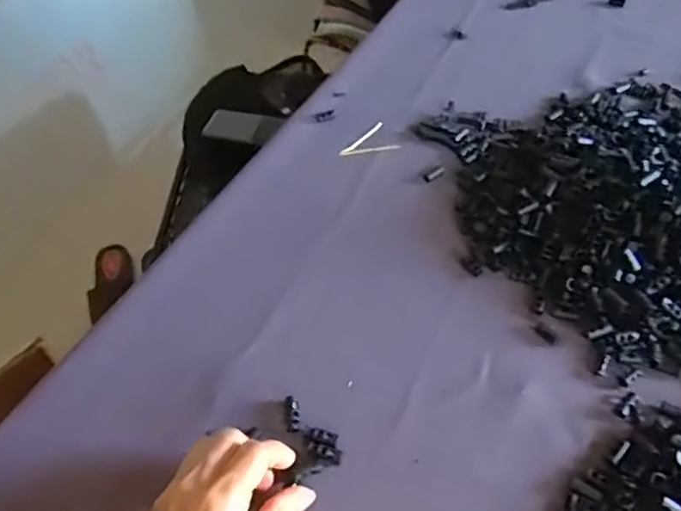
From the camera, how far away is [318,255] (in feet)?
1.69

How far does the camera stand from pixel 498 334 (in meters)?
0.45

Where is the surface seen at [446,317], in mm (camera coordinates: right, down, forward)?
(81, 47, 468)

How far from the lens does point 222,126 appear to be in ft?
2.74

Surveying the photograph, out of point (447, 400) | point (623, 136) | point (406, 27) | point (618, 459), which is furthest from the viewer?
point (406, 27)

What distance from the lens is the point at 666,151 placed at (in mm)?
486

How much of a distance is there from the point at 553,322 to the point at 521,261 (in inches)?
2.19

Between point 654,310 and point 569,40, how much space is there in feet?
1.19

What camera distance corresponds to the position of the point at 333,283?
19.63 inches

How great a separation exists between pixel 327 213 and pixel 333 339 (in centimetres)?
12.5

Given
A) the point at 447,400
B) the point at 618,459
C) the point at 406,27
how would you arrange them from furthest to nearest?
the point at 406,27
the point at 447,400
the point at 618,459

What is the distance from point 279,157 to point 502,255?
231mm

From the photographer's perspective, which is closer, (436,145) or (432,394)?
(432,394)

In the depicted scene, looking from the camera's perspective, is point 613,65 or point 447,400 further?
point 613,65

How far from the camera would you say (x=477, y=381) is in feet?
1.41

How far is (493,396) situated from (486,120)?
29.1 centimetres

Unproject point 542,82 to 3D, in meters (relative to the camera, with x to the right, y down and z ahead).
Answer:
(0.208, -0.178, 0.628)

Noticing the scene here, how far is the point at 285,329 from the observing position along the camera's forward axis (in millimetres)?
472

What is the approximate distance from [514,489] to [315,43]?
1011 mm

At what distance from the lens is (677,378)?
0.42m

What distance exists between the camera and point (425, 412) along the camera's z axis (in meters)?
0.42

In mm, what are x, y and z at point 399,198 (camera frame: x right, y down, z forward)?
(53, -51, 551)

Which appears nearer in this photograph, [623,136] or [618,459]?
[618,459]
